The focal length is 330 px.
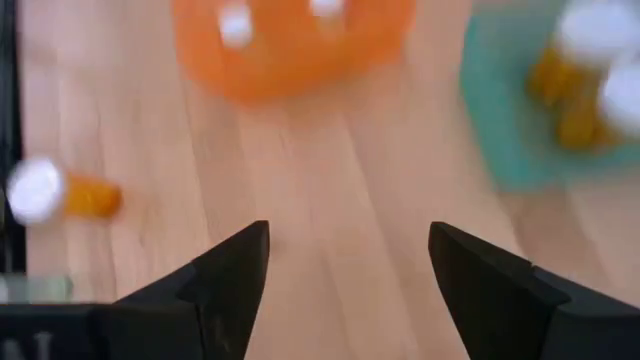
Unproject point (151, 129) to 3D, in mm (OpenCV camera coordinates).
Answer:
(-163, -50, 314)

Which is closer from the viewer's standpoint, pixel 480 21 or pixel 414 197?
pixel 414 197

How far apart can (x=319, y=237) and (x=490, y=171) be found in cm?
14.6

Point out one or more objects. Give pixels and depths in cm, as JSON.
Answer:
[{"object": "teal bin", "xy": [512, 124], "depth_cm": 26.0}]

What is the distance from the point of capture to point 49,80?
1.143 ft

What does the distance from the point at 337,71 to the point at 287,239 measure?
15.0cm

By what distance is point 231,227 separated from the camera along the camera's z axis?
278 mm

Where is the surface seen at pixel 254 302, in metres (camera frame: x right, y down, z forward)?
(-0.018, 0.034, 0.090)

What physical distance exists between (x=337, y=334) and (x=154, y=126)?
0.829 ft

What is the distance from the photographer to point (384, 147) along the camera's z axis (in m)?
0.27

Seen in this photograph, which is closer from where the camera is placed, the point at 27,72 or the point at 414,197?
the point at 414,197

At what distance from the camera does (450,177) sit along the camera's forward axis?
0.26 meters

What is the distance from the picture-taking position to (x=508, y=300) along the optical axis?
66 mm

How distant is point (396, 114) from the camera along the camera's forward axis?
27.8 centimetres

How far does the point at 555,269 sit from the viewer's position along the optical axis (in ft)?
0.77

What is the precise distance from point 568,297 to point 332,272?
0.21m

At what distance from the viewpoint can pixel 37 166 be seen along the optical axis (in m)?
0.24

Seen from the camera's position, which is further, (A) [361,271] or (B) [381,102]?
(B) [381,102]
